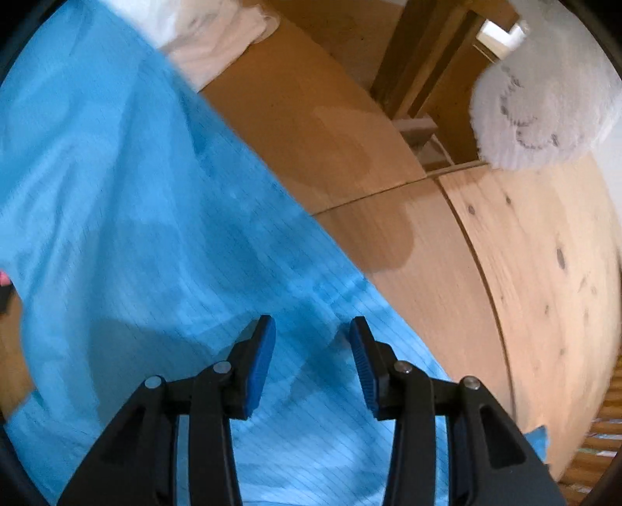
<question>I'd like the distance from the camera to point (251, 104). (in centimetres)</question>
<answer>14.5 centimetres.</answer>
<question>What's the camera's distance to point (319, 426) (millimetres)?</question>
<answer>102 millimetres.</answer>
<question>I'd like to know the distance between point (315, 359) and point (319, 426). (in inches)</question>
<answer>1.5 inches.</answer>
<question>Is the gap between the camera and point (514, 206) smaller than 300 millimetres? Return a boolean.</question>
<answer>True</answer>
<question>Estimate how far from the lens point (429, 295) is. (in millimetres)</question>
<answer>120 millimetres.</answer>
